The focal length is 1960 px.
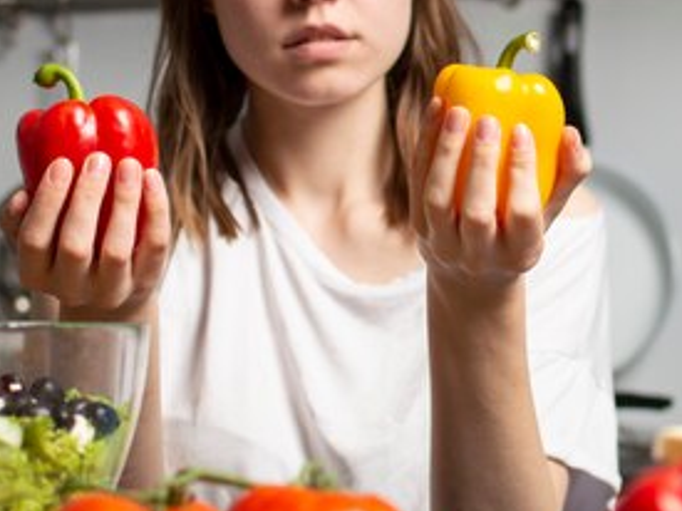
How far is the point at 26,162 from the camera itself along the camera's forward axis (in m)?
1.45

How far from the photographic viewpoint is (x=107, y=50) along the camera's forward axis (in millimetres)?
2803

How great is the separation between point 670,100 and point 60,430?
5.26 ft

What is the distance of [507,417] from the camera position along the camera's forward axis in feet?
4.79

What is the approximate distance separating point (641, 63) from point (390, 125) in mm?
805

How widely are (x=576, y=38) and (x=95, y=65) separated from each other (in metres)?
0.70

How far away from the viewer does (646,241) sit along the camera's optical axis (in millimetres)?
2527

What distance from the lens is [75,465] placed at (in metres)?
1.08

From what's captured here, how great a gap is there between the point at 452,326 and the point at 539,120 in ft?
0.61

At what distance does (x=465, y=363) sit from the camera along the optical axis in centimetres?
142

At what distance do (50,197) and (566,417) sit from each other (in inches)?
21.4

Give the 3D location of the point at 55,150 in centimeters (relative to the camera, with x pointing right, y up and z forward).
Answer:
(-20, 8, 142)

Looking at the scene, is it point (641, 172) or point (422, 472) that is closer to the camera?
point (422, 472)

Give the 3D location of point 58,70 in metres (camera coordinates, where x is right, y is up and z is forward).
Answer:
(-0.20, 0.13, 1.39)

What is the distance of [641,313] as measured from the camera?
8.25 feet

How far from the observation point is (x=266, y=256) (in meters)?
1.80

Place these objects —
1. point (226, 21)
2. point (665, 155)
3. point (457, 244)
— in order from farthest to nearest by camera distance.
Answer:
point (665, 155)
point (226, 21)
point (457, 244)

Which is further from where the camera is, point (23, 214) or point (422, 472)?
point (422, 472)

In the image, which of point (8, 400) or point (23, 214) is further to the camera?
point (23, 214)

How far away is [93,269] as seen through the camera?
4.53ft

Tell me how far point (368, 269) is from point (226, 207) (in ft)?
0.47

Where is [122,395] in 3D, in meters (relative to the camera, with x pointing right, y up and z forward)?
(-0.12, -0.08, 1.12)

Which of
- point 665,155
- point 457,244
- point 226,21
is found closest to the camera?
point 457,244
